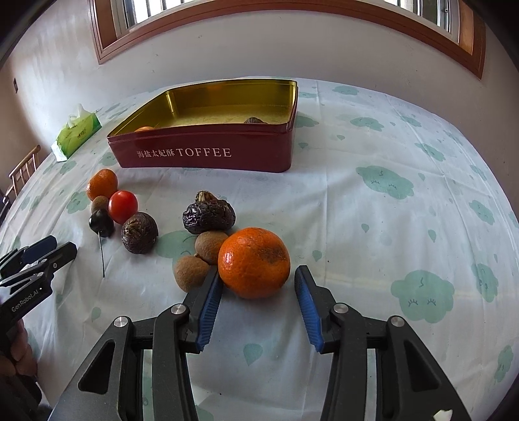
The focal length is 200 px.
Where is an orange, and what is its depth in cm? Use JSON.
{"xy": [253, 257], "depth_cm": 9.8}
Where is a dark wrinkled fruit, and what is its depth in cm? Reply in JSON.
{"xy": [139, 233], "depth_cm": 13.4}
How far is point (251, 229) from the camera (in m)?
0.112
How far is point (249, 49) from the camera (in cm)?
45.0
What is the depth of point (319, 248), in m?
0.138
